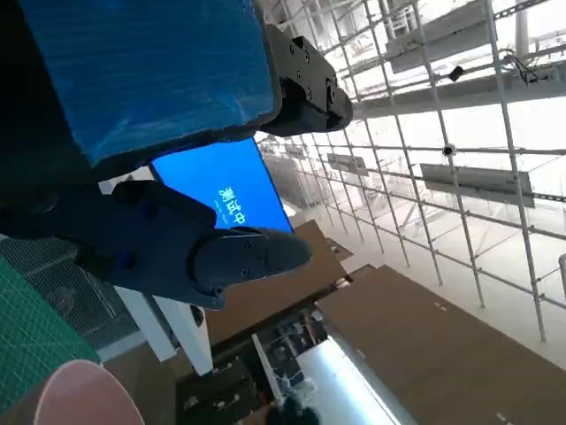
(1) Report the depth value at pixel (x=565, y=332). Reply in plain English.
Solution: The camera is 2.40 m from pixel (x=565, y=332).
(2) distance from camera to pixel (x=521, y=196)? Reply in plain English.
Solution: Pixel (x=521, y=196) sits about 2.61 m away.
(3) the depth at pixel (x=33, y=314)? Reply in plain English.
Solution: About 0.44 m from the camera.
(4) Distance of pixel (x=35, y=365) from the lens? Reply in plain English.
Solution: That's 0.41 m.
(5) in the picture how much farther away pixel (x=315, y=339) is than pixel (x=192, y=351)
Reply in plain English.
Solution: 2.00 m behind.
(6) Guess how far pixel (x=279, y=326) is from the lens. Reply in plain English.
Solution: Roughly 3.09 m from the viewpoint.
